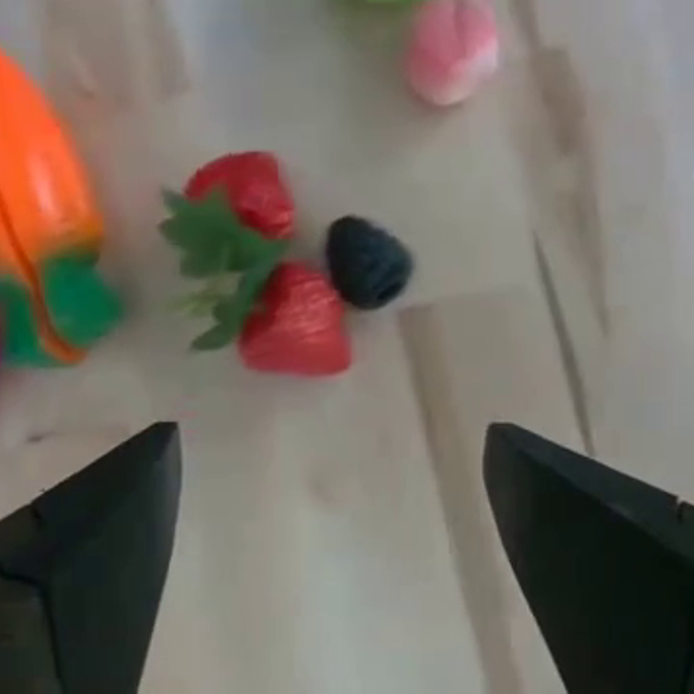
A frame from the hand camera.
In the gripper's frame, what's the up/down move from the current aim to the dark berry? Up: 1.5 cm
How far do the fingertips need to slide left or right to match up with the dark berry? Right: 1.0 cm
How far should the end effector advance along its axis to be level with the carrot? 7.7 cm
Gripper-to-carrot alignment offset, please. Left: 8.2 cm, up: 3.5 cm
